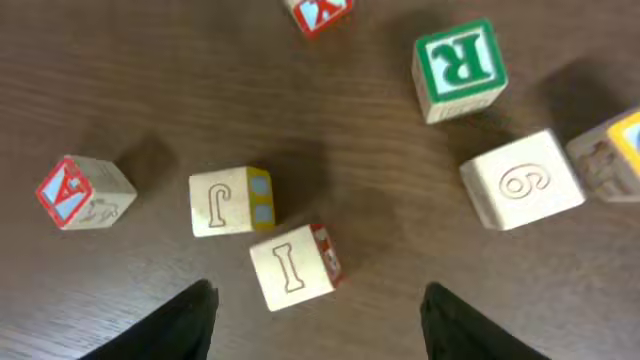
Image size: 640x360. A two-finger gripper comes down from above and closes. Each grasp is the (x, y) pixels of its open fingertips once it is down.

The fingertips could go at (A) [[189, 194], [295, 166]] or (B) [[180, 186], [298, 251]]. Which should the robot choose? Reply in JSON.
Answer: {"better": "A", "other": "blocked"}

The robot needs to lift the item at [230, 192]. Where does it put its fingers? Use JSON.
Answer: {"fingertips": [[190, 228], [296, 170]]}

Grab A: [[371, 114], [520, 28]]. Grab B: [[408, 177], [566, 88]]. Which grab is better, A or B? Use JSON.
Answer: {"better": "A", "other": "slips"}

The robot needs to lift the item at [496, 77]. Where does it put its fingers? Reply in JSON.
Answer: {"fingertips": [[395, 101], [507, 69]]}

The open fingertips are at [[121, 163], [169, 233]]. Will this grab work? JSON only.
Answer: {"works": false, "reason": "finger_hits_object"}

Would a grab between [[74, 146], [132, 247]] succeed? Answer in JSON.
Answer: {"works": true}

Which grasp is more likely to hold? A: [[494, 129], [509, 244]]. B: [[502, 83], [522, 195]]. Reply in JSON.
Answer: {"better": "A", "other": "finger_hits_object"}

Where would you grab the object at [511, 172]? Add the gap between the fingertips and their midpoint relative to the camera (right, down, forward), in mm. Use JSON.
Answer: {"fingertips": [[476, 132], [538, 241]], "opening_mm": 54, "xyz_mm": [85, 3, 145]}

